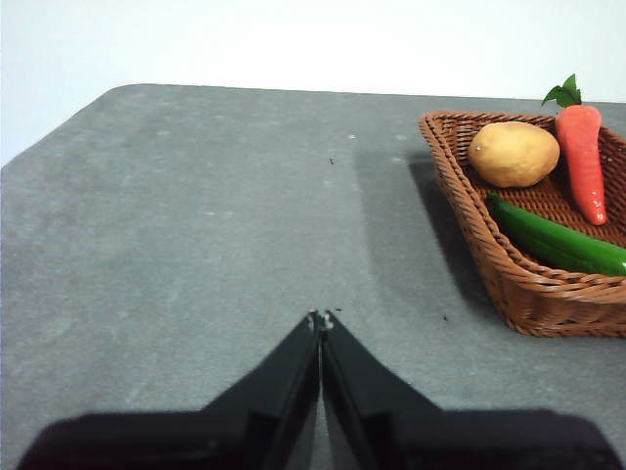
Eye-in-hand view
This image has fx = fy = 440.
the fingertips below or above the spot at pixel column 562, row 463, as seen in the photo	above
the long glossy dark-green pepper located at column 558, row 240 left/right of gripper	right
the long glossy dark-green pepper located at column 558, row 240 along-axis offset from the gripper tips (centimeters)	18
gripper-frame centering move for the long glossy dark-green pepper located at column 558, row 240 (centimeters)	right: 17, then down: 4
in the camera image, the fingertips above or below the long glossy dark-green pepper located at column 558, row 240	below
